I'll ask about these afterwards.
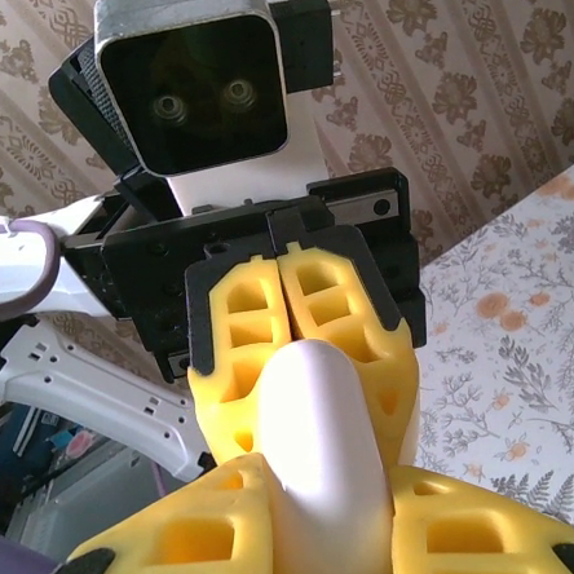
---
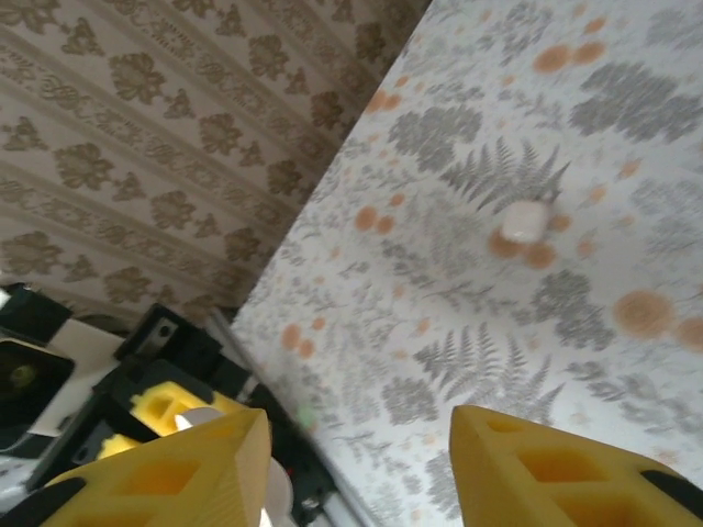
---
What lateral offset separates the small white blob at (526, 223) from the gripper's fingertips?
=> Right by 17.7 centimetres
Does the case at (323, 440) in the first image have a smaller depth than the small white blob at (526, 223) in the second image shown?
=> Yes
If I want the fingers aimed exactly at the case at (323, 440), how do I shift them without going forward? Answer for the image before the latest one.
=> Left by 0.2 centimetres, up by 1.2 centimetres
